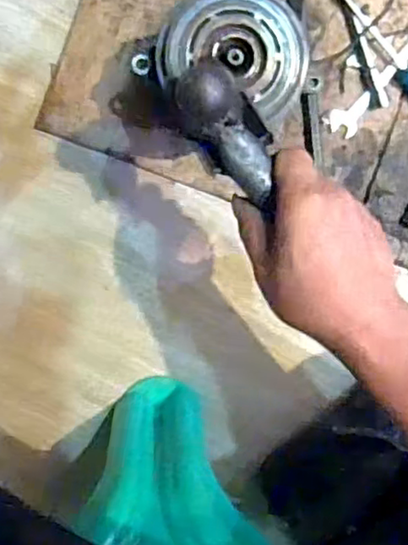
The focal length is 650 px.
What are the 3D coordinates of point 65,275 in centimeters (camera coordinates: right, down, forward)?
(-14.0, 0.3, 67.3)

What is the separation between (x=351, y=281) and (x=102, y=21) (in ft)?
1.33

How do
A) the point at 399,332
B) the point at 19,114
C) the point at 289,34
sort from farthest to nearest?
the point at 19,114 > the point at 289,34 > the point at 399,332

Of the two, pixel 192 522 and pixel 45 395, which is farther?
pixel 45 395

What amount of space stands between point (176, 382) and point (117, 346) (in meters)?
0.07

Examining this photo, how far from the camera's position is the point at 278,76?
1.603 ft

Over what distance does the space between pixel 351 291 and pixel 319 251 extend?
1.11 inches

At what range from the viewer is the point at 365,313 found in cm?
36.0

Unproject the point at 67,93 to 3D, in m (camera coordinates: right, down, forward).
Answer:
(-0.134, -0.176, 0.635)

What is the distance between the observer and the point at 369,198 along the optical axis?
2.212 feet

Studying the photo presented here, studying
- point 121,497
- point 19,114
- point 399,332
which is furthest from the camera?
point 19,114

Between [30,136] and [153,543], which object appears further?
[30,136]

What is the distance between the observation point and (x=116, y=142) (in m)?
0.64

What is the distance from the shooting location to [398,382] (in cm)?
34.7

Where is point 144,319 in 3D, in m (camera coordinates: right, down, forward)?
(-0.061, 0.048, 0.683)

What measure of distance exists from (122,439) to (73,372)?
0.10m

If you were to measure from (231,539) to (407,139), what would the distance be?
0.41 m

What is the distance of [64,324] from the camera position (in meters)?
0.68

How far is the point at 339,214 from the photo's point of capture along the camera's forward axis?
1.224 ft

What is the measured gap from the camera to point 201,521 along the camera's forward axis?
51.0 centimetres

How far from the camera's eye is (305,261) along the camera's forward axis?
368 millimetres

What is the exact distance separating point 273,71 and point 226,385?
353 mm

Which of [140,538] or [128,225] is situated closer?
[140,538]
